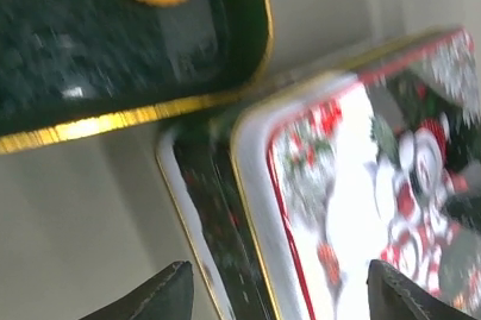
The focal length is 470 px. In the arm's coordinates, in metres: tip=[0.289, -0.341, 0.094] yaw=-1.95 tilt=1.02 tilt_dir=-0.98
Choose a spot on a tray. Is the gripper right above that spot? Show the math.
Tray: pixel (20, 51)
Going straight down, the gripper lands at: (162, 244)
Gap right in the picture ≈ -0.055 m
Gap up in the picture ≈ 0.074 m
Picture right, in the arm's axes = (cos(yaw), sin(yaw)) = (cos(-1.95), sin(-1.95)) = (-0.370, -0.929)
Picture up, in the arm's axes = (-sin(yaw), cos(yaw)) = (0.929, -0.370)
Move = gap right · picture right + gap up · picture up = -0.055 · (-0.370, -0.929) + 0.074 · (0.929, -0.370) = (0.089, 0.024) m
New position = tip + move = (0.289, -0.341) + (0.089, 0.024) = (0.378, -0.317) m
Distance to move = √(0.089² + 0.024²) = 0.092 m
Lined up (within 0.02 m)? 0.092 ≥ 0.02, so no
